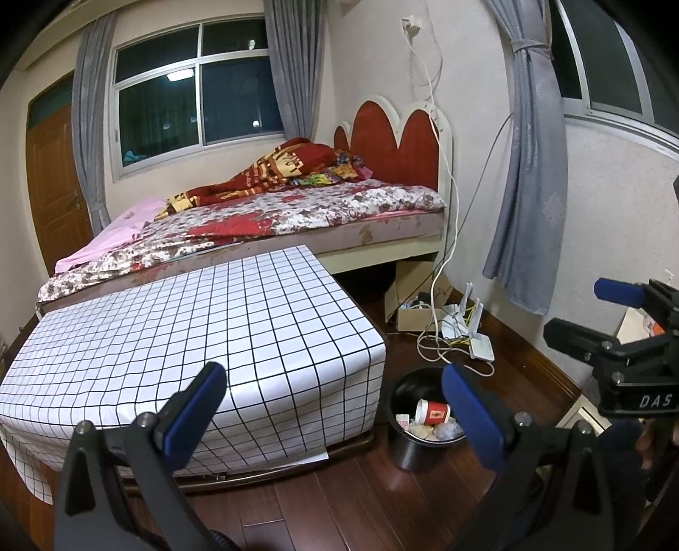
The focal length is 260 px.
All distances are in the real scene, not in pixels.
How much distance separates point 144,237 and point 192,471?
998mm

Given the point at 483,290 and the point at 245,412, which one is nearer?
the point at 245,412

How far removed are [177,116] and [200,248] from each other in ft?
5.970

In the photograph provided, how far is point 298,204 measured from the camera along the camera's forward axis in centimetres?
110.3

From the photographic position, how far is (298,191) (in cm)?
145.8

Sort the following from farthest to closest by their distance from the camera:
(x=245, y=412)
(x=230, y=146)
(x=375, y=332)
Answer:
1. (x=230, y=146)
2. (x=375, y=332)
3. (x=245, y=412)

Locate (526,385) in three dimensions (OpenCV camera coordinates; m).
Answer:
(0.748, 0.369, 0.740)

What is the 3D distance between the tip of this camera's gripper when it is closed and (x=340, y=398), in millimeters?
351

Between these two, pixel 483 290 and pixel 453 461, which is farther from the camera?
pixel 483 290

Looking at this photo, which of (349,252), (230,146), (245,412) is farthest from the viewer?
(230,146)

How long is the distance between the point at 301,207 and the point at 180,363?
808mm

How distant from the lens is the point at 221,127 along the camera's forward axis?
180.4 cm

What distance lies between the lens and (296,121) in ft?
6.222

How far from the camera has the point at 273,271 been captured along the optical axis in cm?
69.8

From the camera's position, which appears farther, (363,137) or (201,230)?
(363,137)

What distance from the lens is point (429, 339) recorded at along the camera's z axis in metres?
1.042

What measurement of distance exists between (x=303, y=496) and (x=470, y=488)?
18.07 inches

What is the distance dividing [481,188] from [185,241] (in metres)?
1.180

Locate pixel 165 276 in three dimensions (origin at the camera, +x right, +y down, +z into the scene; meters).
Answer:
(-0.580, -0.043, 0.773)

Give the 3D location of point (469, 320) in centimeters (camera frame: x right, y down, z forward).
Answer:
(61.8, 14.2, 104.9)

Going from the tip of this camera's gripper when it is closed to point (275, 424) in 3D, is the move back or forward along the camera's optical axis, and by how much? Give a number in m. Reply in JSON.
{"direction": "forward", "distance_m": 0.273}

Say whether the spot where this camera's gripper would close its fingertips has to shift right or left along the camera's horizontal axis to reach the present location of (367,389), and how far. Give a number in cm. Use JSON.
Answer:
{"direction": "right", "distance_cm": 6.7}

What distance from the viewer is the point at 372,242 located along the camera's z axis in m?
1.035

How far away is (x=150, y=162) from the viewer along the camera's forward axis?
164.6cm

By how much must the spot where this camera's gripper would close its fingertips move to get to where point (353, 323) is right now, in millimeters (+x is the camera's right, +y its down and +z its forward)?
(39, 27, 339)

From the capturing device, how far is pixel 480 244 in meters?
1.008

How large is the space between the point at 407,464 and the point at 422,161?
1.279 meters
